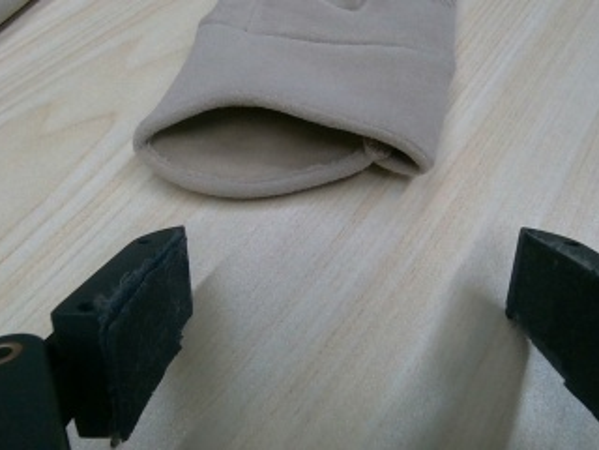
- depth of point (352,377)
- 9.6 cm
- what depth is point (154,38) at
- 15.3 cm
- Compare the depth of point (10,169) and point (581,330). Which is farther?
- point (10,169)
- Find the distance between point (547,255) and the camera.
- 7.6 cm
